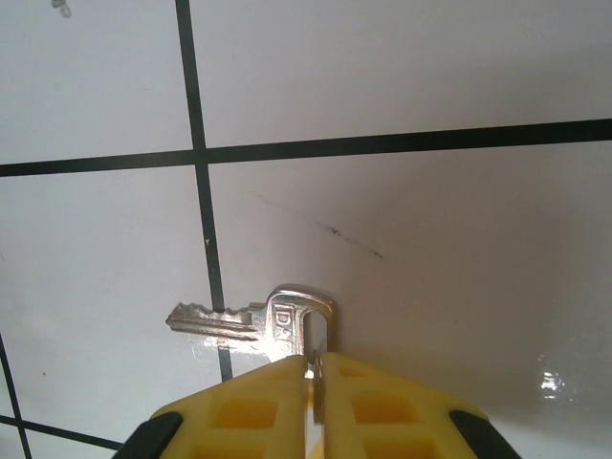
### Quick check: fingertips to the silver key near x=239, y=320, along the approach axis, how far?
0.017 metres

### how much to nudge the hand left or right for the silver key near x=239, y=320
left 0.021 metres

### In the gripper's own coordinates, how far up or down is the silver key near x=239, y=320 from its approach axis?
up 0.002 metres

